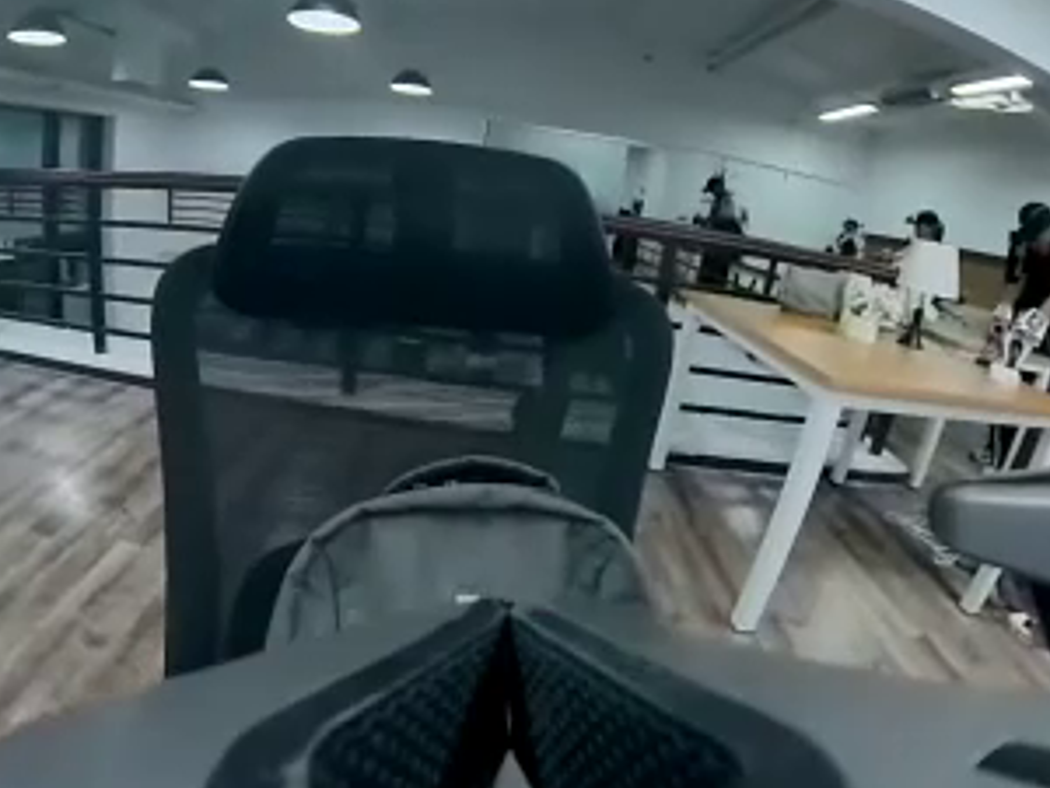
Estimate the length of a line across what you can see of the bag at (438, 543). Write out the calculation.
Real span ≈ 25.3 cm
Opposite edges: (294, 557), (615, 526)
Apparent span = √((615 - 294)² + (557 - 526)²) = 322 px
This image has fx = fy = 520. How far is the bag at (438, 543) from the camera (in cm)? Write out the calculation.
Distance from the camera = focal length × real span / apparent span = 520 × 25.3 / 322 = 40.9 cm
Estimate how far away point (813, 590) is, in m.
1.455
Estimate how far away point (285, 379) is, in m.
0.462
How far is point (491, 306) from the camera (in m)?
0.483
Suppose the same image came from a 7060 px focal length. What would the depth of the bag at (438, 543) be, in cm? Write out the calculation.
Distance from the camera = focal length × real span / apparent span = 7060 × 25.3 / 322 = 554.7 cm
